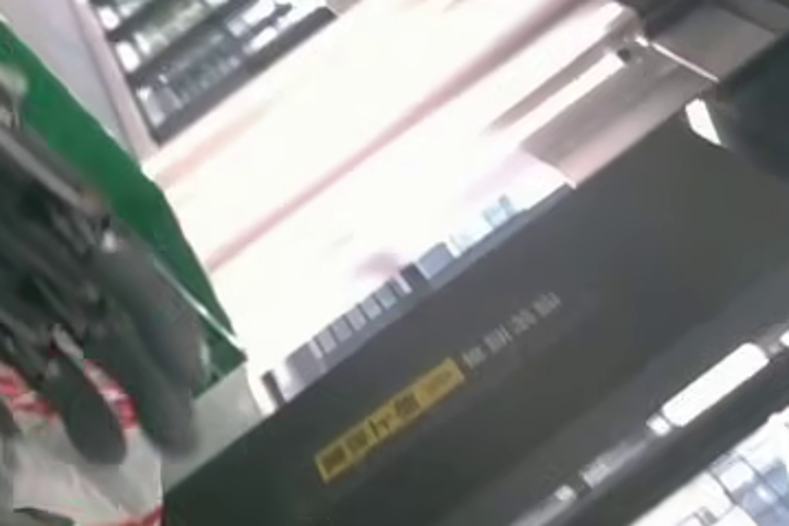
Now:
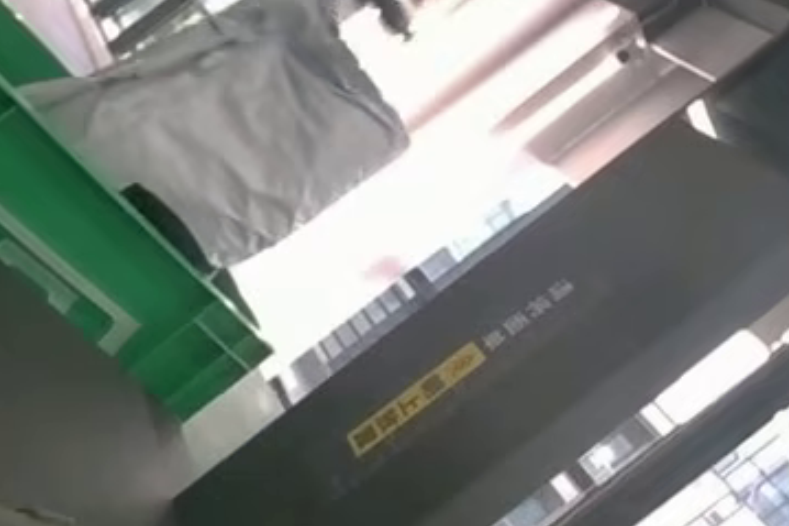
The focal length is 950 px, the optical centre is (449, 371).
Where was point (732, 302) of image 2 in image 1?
[739, 316]
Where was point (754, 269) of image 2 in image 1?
[758, 284]
